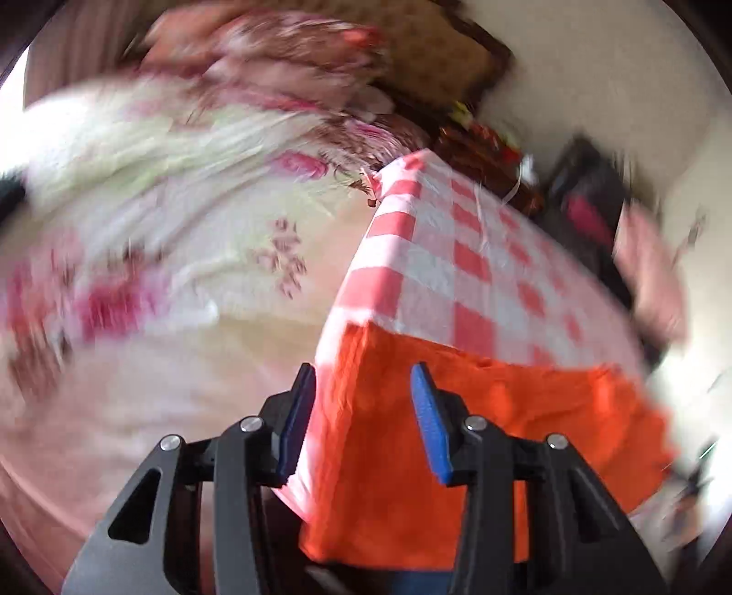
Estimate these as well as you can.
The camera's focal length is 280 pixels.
> What's the camera depth reading for point x=410, y=246 (centimetres)? No need to be exact.
Approx. 30 cm
> What's the camera depth reading for the orange pants seen at x=411, y=457 (centimetres)? No need to be exact.
Approx. 17 cm
> What's the camera depth reading for point x=185, y=281 (centimetres)? No need to be exact.
Approx. 31 cm
> What's the camera depth reading for the checked cloth seen at x=457, y=256 (centimetres)? No need to be exact.
Approx. 33 cm
> What's the camera depth reading for the floral quilt seen at x=160, y=219 (centimetres)? No need to be exact.
Approx. 34 cm
> What's the camera depth reading for point x=438, y=368 (centimetres)? No need to be exact.
Approx. 21 cm
> What distance separates the orange pants seen at x=411, y=457 from the floral quilt seen at x=160, y=219 (centimetres)? No need to be exact.
Approx. 45 cm
